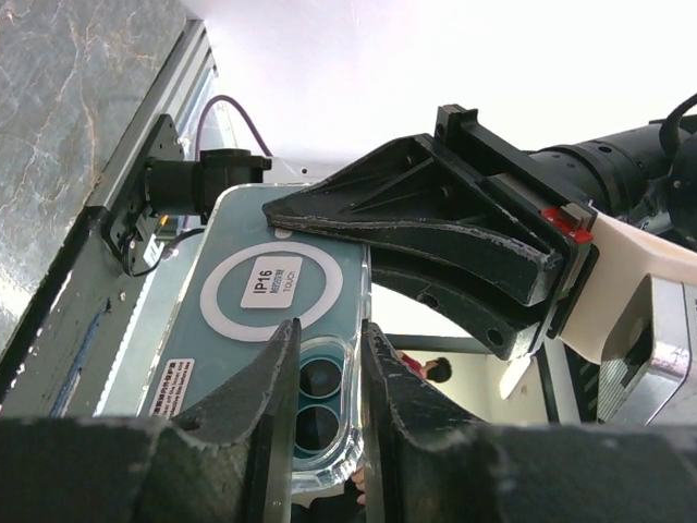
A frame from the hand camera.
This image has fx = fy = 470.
* **distance camera to the surface at 394,357:** 10.3 cm.
* **farther one between the surface at 694,389 and the surface at 669,168:** The surface at 669,168.
* **distance from camera to the surface at 399,332:** 456.8 cm.
